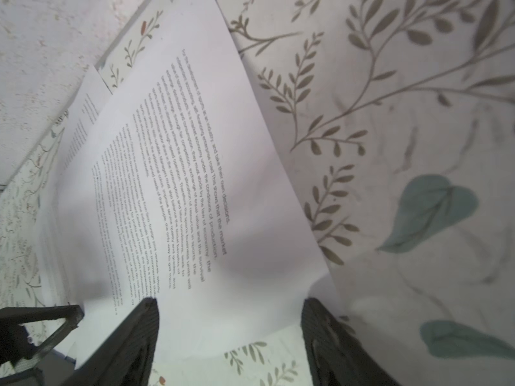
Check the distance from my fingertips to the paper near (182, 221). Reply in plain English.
It's 2.8 in.
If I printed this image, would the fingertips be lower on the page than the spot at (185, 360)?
No.
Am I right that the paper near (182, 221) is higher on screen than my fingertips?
Yes.
